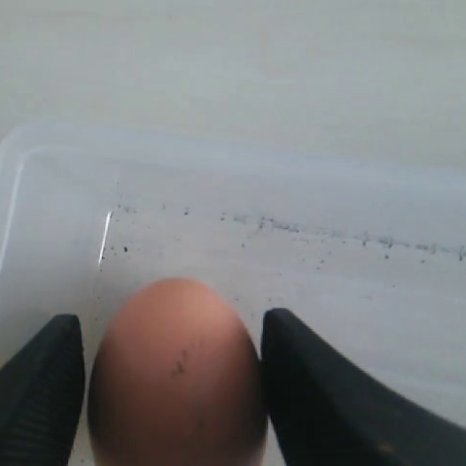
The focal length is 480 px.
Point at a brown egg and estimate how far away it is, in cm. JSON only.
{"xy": [176, 400], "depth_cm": 9.5}
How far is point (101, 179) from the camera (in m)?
0.156
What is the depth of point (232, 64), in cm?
15.7
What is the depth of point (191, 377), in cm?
9.7
